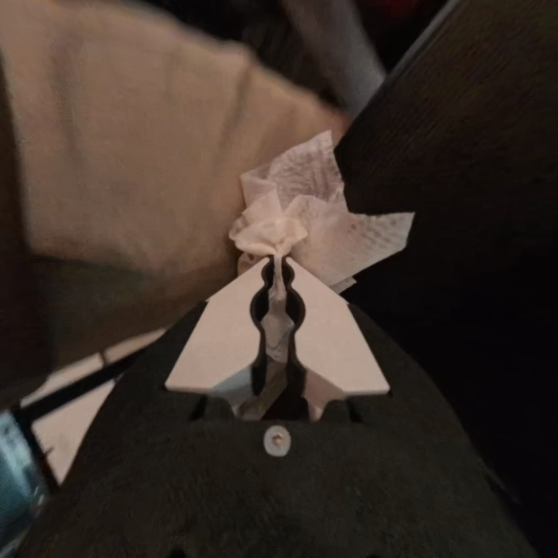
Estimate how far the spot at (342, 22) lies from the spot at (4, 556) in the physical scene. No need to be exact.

Close to 73 cm.

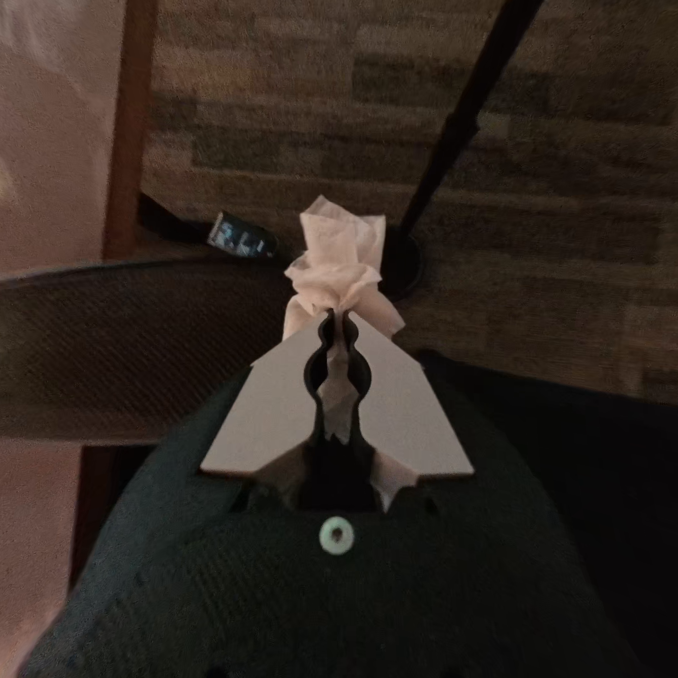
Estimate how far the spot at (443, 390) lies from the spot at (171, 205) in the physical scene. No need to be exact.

Close to 112 cm.

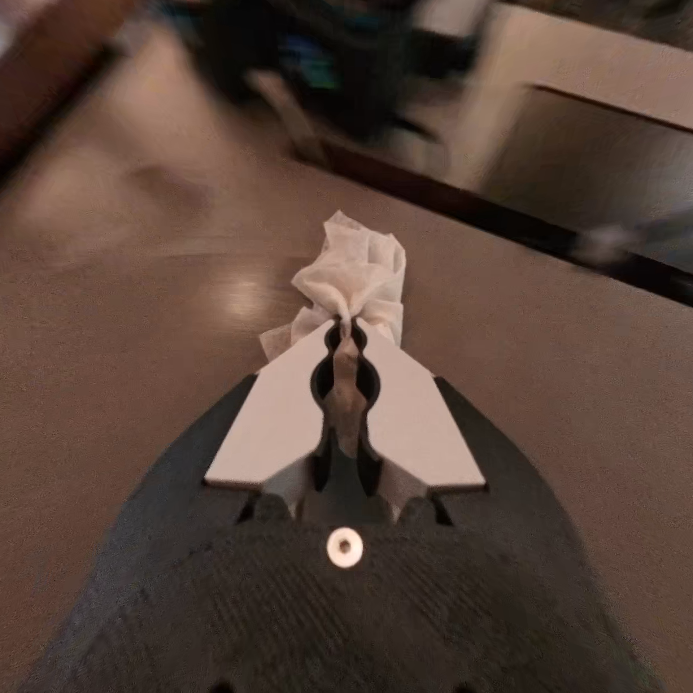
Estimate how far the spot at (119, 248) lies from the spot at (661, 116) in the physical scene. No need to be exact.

Close to 34 cm.

